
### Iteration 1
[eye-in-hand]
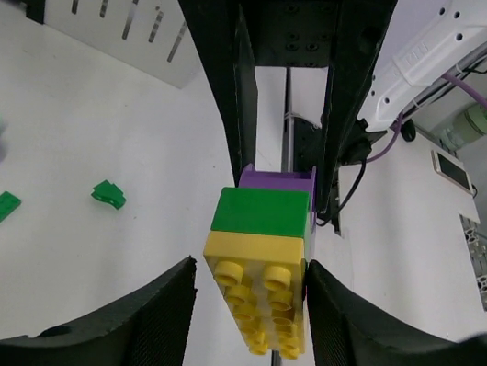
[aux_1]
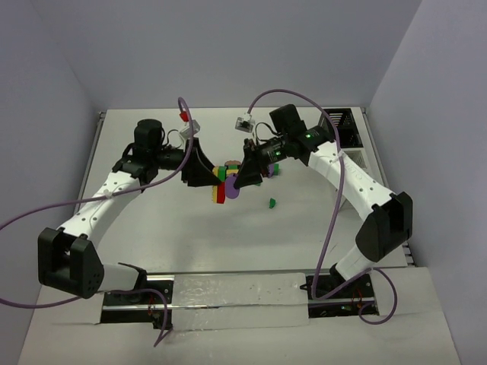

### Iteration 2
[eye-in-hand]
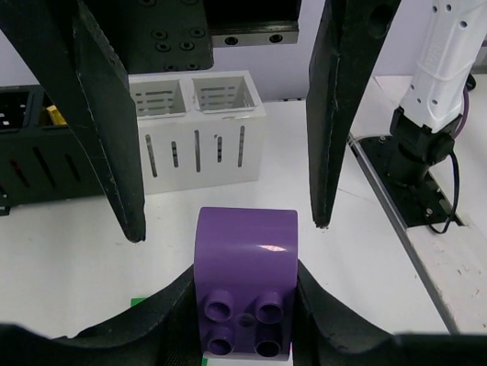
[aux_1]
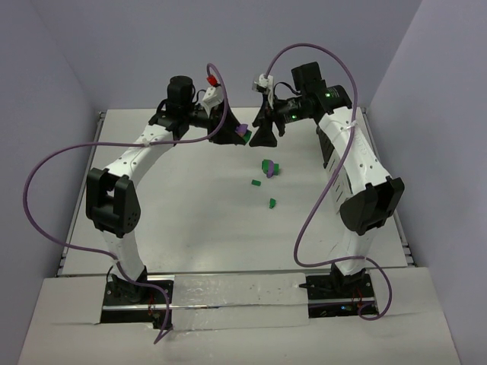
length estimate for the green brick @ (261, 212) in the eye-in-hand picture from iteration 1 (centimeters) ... 3
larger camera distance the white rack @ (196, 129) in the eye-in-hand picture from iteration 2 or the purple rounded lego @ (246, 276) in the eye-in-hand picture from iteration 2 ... white rack
